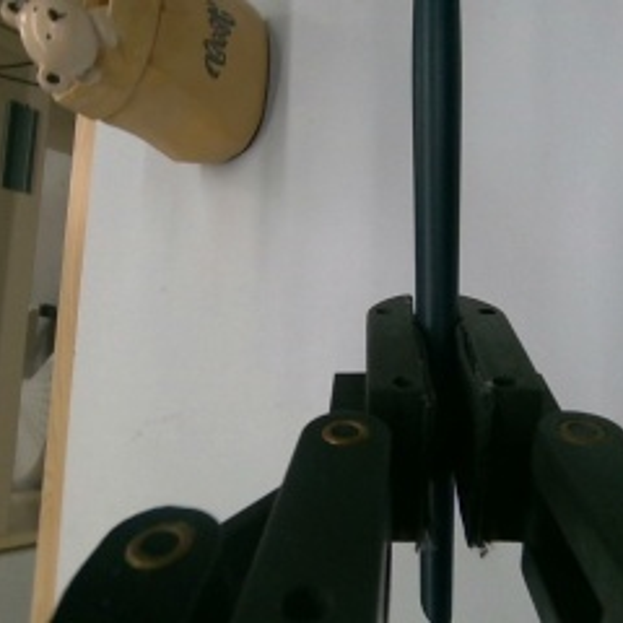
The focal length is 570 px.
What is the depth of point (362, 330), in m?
0.22
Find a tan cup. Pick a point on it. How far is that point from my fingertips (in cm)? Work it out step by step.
Where the fingertips would meet: at (422, 348), depth ≈ 11.4 cm
Tan cup: at (185, 71), depth ≈ 23.8 cm
Forward = object depth − fingertip depth = 23.8 − 11.4 = 12.4 cm
Right of the fingertips ≈ -9.0 cm
Down from the fingertips ≈ -10.9 cm
Distance = √(forward² + right² + down²) = √(12.4² + (-9.0)² + (-10.9)²) = 18.8 cm
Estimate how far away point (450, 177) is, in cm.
8.1
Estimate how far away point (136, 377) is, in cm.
32.9
